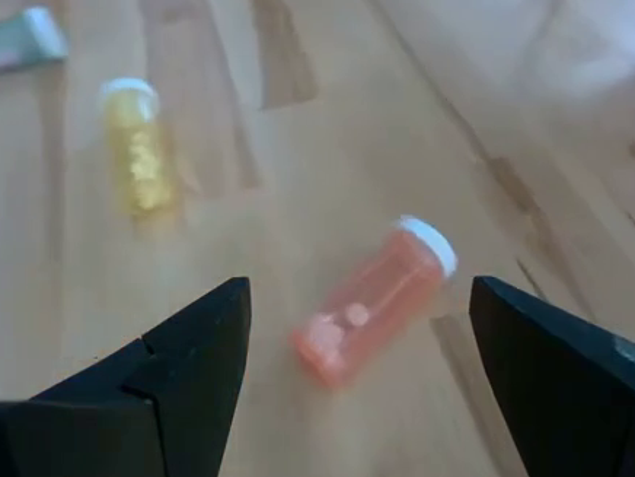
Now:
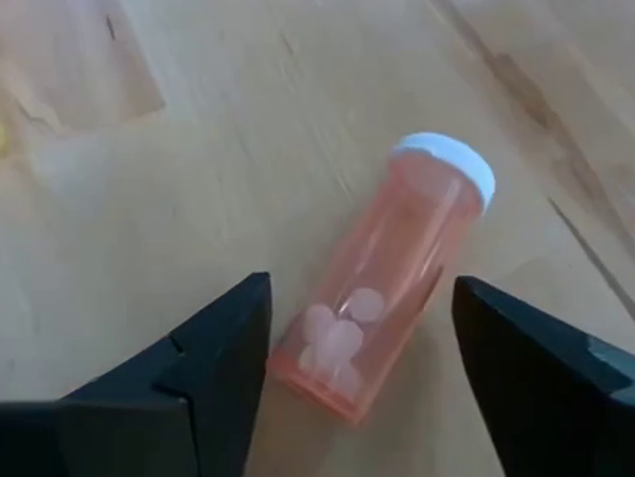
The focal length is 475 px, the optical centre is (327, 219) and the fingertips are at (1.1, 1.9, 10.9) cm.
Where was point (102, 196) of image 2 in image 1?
[220, 233]
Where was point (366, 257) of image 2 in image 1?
[360, 284]
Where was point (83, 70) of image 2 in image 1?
[219, 162]
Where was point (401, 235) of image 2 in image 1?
[389, 275]
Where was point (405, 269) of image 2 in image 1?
[387, 295]
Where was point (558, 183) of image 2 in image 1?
[527, 249]
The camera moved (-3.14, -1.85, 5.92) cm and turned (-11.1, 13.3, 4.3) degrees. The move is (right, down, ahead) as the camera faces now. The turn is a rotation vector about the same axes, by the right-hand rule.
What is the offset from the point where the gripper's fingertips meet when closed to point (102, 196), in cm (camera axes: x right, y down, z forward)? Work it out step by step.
Same point in image 1: (220, 233)
Lens distortion: small
Without the rotation = (220, 233) rotated by (11.1, -13.3, -4.3) degrees = (91, 150)
Disparity in y = 150 - 196 = -46 px
Pixels from centre = 150 - 219 = -69 px
Depth = (focal length * move down - pixels from centre * move ahead) / disparity = (475 * (-1.85) - (-69) * 5.92) / (-46) = (-878.75 - (-408.48)) / (-46) = -470.27 / (-46) = 10.2 cm
Right of the camera = (x - centre x) * depth / focal length = (102 - 327) * 10.2 / 475 = -4.8 cm
Down from the camera = (y - centre y) * depth / focal length = (196 - 219) * 10.2 / 475 = -0.5 cm
Offset = (right, down, depth) - fingertips = (-4.8, -0.5, 10.2) - (1.1, 1.9, 10.9) = (-5.9, -2.4, -0.7) cm
Between the fingers? no
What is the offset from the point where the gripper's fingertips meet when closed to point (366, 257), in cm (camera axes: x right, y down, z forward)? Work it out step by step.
Same point in image 1: (360, 284)
Lens distortion: small
Without the rotation = (360, 284) rotated by (11.1, -13.3, -4.3) degrees = (250, 193)
Disparity in x = 250 - 366 = -116 px
Pixels from centre = 250 - 327 = -77 px
Depth = (focal length * move right - pixels from centre * move ahead) / disparity = (475 * (-3.14) - (-77) * 5.92) / (-116) = (-1491.5 - (-455.84)) / (-116) = -1035.66 / (-116) = 8.9 cm
Right of the camera = (x - centre x) * depth / focal length = (366 - 327) * 8.9 / 475 = 0.7 cm
Down from the camera = (y - centre y) * depth / focal length = (257 - 219) * 8.9 / 475 = 0.7 cm
Offset = (right, down, depth) - fingertips = (0.7, 0.7, 8.9) - (1.1, 1.9, 10.9) = (-0.4, -1.2, -2.0) cm
Between the fingers? maybe
